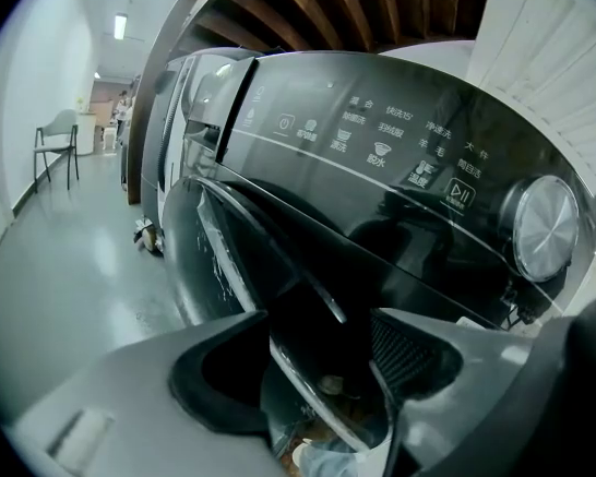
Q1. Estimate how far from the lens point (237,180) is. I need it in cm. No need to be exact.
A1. 16

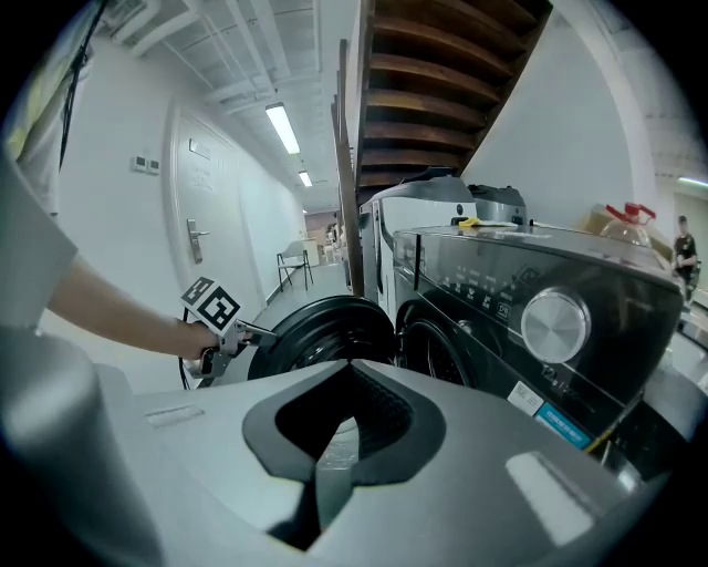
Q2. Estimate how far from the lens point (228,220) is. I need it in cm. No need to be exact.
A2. 148

